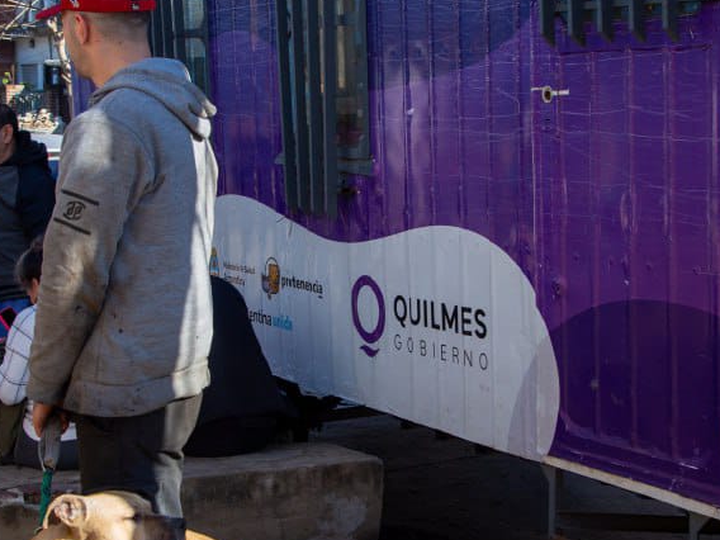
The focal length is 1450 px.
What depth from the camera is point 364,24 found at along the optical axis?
640cm

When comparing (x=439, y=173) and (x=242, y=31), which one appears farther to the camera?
(x=242, y=31)

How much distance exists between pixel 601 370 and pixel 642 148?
31.9 inches

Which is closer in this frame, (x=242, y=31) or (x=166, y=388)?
(x=166, y=388)

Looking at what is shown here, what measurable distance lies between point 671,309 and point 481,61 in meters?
1.43

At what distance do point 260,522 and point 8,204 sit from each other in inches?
71.3

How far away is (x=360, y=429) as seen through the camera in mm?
8925

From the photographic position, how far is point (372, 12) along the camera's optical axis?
20.8 feet

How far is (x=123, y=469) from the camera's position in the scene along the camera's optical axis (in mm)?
3814

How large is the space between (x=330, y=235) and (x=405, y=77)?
0.95 metres

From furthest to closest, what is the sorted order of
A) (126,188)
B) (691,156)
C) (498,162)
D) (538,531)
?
(538,531)
(498,162)
(691,156)
(126,188)

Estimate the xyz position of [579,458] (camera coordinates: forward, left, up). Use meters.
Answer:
(5.24, -0.80, -0.68)

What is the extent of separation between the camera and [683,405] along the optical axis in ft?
15.6

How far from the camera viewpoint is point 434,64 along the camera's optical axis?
5.97 m

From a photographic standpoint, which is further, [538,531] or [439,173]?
[538,531]

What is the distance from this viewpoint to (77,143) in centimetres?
365

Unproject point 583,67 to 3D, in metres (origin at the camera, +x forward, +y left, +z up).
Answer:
(5.12, -0.79, 0.71)

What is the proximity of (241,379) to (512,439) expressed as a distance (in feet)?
4.45

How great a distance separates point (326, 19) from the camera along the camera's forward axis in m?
6.63

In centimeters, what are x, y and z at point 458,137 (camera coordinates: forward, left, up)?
(585, -40, 53)

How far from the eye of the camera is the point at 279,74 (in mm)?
7035

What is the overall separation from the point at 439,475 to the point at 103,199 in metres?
4.65

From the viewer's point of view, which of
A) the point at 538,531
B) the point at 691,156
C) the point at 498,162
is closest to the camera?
the point at 691,156
